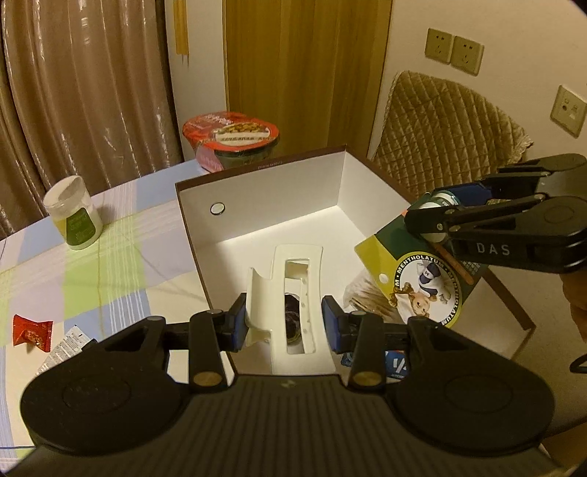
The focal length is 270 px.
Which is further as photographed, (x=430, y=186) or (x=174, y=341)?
(x=430, y=186)

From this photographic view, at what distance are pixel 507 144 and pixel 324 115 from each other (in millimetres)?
490

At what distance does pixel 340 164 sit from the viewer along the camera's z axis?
391 millimetres

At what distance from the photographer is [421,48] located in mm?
553

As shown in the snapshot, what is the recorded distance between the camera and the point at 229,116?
499mm

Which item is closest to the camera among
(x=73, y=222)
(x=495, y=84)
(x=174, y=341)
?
(x=174, y=341)

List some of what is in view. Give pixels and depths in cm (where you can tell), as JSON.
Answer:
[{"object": "box", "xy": [264, 206], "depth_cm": 37.8}, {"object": "hair clip", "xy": [294, 294]}, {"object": "packet", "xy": [62, 349]}, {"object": "table", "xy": [110, 264], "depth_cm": 34.8}, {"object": "noodle bowl", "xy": [231, 141], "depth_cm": 42.0}, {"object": "jar", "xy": [73, 213], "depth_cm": 32.4}]

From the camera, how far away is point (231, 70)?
0.496 metres

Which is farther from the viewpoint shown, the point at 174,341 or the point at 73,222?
the point at 73,222

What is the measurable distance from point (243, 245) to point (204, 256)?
0.057 metres

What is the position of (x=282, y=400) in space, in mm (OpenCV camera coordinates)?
(-1, 37, 54)

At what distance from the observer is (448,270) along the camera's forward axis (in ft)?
0.530

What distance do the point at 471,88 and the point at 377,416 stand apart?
0.741 m

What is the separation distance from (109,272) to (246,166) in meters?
0.254

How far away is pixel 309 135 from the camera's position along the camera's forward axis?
72.8 centimetres

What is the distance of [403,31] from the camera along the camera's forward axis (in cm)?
57.1

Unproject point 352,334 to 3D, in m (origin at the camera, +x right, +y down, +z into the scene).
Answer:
(0.025, 0.039, 0.100)

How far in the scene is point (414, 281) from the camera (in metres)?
0.172
